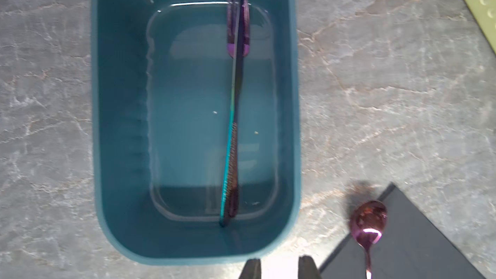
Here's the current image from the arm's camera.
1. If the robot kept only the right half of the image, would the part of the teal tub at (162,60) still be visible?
No
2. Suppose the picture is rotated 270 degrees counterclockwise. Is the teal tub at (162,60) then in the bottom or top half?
Top
